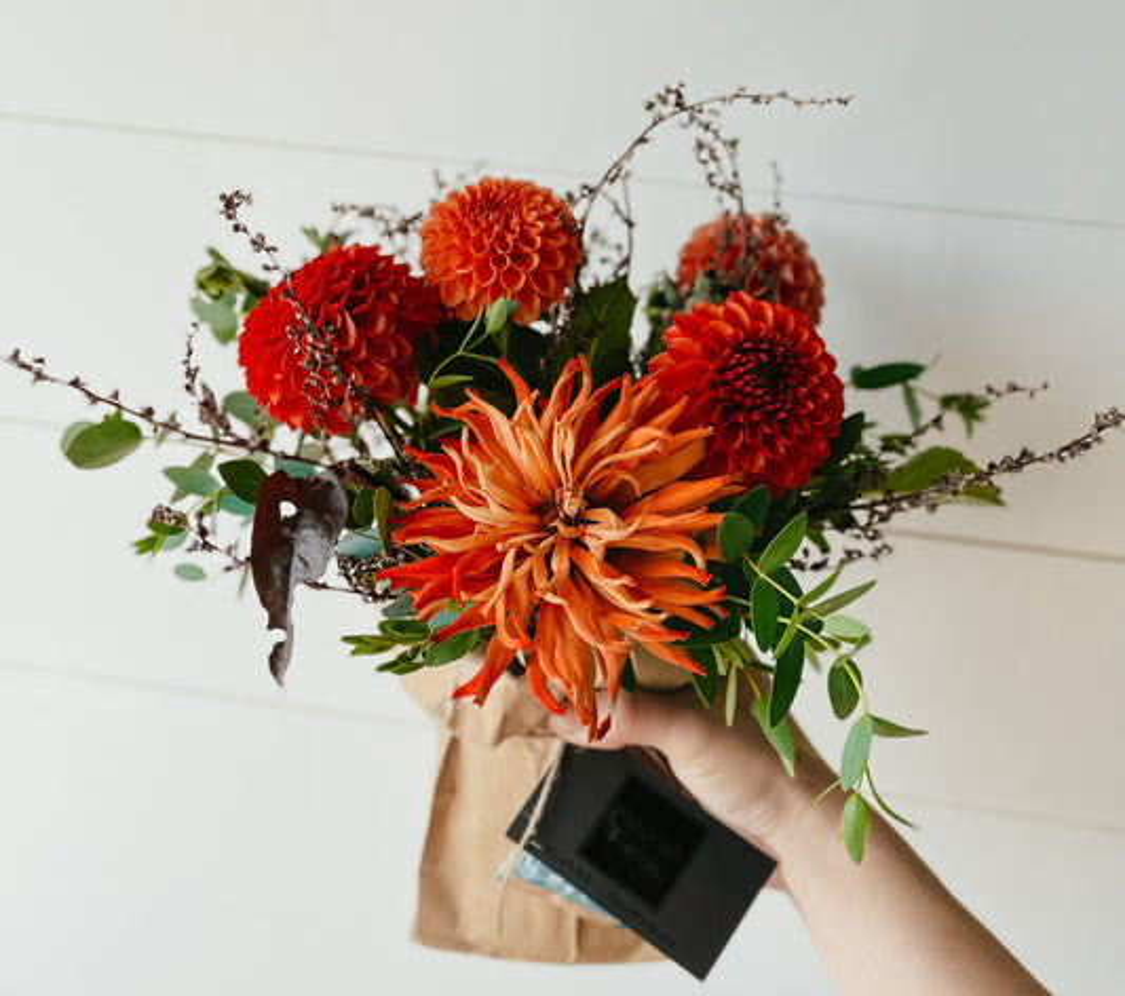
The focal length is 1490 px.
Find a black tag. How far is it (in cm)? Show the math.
Pixel: (646, 855)
Edges: (541, 783), (737, 923)
Apparent span = √((737 − 541)² + (923 − 783)²) = 241 px
True span ≈ 10.5 cm
Depth = focal length × true span ÷ apparent span = 1490 × 10.5 ÷ 241 = 64.9 cm
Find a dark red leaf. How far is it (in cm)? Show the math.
Pixel: (292, 547)
Edges: (277, 682), (307, 477)
Apparent span = √((307 − 277)² + (682 − 477)²) = 207 px
True span ≈ 7.0 cm
Depth = focal length × true span ÷ apparent span = 1490 × 7.0 ÷ 207 = 50.4 cm
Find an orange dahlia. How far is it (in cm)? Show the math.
Pixel: (566, 537)
Edges: (482, 701), (608, 385)
Apparent span = √((608 − 482)² + (701 − 385)²) = 340 px
True span ≈ 10.9 cm
Depth = focal length × true span ÷ apparent span = 1490 × 10.9 ÷ 340 = 47.8 cm
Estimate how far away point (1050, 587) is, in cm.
76.7
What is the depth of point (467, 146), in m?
0.728
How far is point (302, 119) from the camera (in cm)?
73.0
